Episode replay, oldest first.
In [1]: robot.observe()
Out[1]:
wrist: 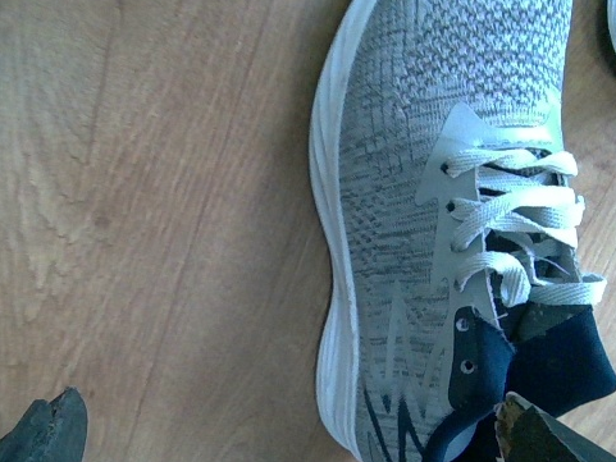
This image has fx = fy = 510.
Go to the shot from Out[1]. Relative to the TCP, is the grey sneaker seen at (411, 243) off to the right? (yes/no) Yes.
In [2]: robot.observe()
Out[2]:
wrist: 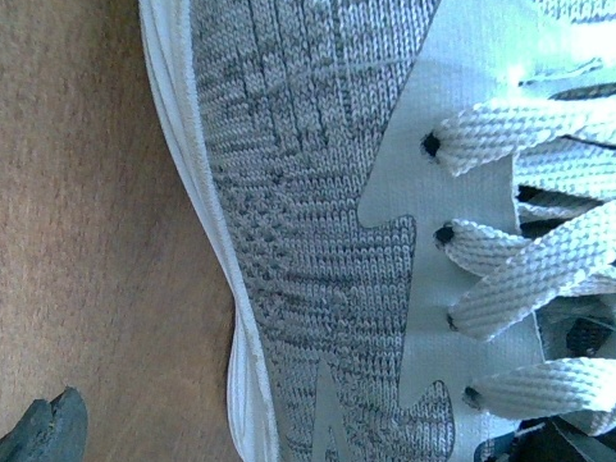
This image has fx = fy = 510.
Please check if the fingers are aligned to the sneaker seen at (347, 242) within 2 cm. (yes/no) No.
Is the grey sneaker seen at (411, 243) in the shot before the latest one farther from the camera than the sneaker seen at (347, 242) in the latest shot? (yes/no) Yes.
